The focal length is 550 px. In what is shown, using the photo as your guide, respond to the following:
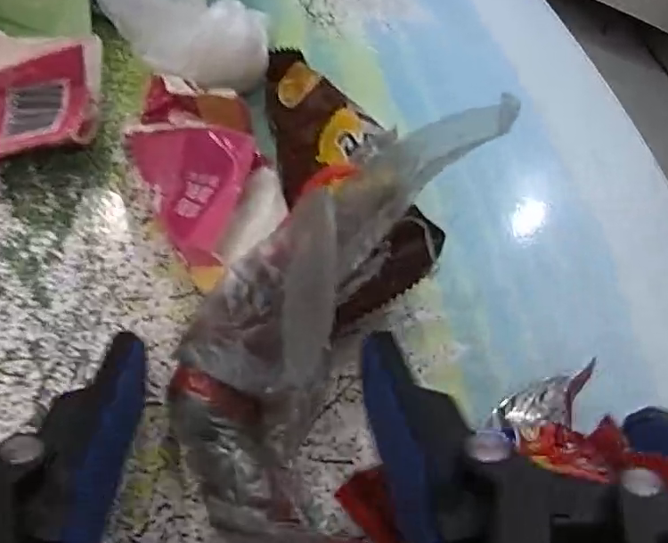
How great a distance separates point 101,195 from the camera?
5.95 inches

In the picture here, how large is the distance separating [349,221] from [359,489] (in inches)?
2.51

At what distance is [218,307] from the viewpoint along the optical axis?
11.5cm

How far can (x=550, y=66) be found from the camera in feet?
0.977

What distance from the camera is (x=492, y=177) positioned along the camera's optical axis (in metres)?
0.219

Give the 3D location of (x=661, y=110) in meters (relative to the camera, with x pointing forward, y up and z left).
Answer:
(1.531, 0.485, -1.112)

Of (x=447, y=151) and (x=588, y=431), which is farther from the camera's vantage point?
(x=588, y=431)

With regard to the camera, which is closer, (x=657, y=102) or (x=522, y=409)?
(x=522, y=409)

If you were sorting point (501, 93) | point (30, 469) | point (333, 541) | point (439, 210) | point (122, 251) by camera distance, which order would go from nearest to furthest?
point (30, 469) → point (333, 541) → point (122, 251) → point (439, 210) → point (501, 93)

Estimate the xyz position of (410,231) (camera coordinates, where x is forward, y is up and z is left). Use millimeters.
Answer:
(142, 10, -20)

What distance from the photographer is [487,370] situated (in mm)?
169

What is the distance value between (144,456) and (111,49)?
0.489 ft

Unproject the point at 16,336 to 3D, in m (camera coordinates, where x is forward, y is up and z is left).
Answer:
(0.121, -0.019, 0.079)

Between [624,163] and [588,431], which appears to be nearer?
[588,431]

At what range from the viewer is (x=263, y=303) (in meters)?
0.113

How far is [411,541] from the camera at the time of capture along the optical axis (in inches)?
3.19

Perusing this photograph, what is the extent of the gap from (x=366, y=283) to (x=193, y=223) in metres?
0.047

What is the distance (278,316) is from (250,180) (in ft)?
0.143

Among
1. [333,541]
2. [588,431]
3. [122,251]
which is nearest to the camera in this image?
[333,541]

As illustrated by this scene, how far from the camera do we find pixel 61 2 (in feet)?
0.454

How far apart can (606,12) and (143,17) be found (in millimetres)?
2262

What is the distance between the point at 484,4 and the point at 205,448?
315 millimetres

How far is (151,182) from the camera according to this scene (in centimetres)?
14.4
